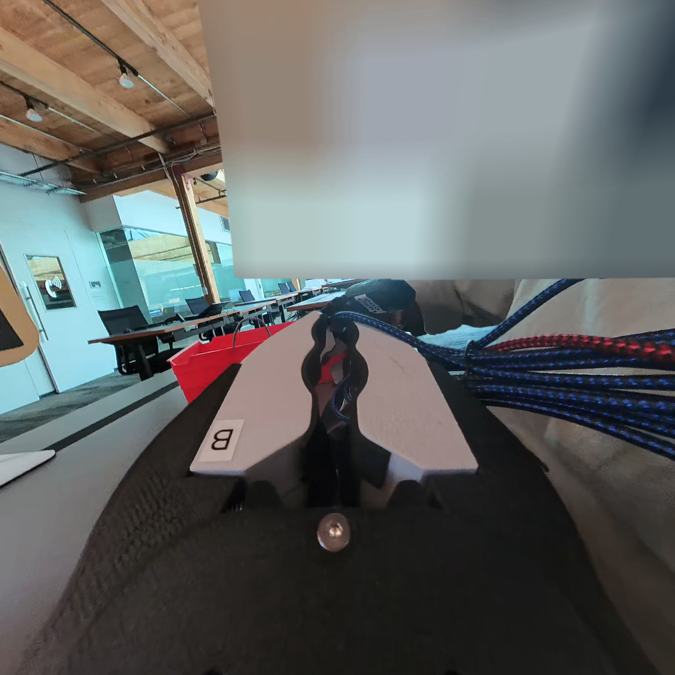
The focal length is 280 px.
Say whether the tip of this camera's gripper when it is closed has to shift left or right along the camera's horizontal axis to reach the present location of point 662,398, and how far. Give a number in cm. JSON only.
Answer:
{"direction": "right", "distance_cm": 7.8}

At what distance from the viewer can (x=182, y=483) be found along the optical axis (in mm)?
61

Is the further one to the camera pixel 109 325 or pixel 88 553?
pixel 109 325

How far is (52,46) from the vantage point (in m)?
2.670

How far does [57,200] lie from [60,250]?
0.797 m

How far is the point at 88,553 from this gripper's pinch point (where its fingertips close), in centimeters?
11.4

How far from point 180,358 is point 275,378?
498 mm

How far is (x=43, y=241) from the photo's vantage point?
4.193m

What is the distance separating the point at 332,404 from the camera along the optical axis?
0.328 metres

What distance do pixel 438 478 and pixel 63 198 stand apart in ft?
21.848

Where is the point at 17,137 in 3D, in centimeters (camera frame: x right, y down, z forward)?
(-397.8, -248.4, 351.9)

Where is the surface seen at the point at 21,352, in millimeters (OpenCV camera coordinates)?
(-473, 22, 425)

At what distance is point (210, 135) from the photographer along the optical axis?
4.239 metres

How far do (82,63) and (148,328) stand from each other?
2.854 meters

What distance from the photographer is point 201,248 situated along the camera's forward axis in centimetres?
468.9

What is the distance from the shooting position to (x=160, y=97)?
354.6 centimetres

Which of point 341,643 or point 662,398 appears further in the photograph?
point 662,398

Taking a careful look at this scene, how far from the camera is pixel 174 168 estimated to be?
14.474 ft

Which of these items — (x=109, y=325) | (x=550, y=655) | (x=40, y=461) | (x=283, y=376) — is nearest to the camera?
(x=550, y=655)

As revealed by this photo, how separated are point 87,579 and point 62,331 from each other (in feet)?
19.248

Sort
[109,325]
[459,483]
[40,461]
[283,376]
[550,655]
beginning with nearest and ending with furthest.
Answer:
[550,655] → [459,483] → [283,376] → [40,461] → [109,325]

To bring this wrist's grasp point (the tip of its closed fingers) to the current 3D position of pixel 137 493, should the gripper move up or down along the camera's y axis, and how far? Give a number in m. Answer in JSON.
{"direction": "down", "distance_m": 0.042}

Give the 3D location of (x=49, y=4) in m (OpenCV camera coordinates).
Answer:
(-2.262, -2.612, 2.221)

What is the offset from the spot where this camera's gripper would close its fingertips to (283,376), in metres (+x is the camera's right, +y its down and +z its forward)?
(-0.016, 0.022, -0.054)

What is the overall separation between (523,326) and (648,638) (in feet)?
0.674

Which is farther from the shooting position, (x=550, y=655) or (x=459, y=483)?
(x=459, y=483)

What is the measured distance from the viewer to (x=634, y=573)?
142 millimetres
